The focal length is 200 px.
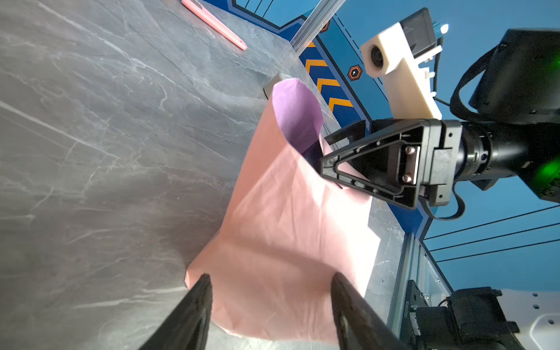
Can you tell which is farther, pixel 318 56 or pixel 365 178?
pixel 318 56

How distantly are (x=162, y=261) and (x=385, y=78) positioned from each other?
26.0 centimetres

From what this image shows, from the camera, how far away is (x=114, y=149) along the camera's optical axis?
0.19 m

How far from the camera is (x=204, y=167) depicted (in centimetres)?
24.7

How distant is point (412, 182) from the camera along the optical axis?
0.16 m

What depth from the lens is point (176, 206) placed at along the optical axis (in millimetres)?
205

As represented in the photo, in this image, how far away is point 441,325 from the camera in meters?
0.37

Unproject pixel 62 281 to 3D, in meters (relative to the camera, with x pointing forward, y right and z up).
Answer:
(0.133, -0.151, -0.068)

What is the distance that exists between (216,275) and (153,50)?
0.971 ft

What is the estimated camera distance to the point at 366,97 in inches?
26.00

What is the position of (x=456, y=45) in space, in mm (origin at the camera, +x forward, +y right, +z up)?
(531, 461, 316)

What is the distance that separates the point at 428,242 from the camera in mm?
655

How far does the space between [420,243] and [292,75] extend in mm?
647

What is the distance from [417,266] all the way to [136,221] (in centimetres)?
68.0

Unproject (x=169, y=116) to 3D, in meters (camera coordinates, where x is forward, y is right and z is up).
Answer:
(0.244, -0.139, 0.069)

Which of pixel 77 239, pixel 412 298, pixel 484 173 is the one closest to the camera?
pixel 77 239

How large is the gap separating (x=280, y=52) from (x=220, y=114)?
0.39 meters

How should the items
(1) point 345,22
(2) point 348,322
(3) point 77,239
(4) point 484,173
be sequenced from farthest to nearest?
(1) point 345,22 > (4) point 484,173 > (3) point 77,239 > (2) point 348,322

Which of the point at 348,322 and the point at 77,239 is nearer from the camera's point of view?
the point at 348,322

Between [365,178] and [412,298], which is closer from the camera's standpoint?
[365,178]

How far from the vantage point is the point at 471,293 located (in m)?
0.35

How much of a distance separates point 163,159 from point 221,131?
0.318 ft

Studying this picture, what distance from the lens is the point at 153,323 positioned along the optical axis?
156mm
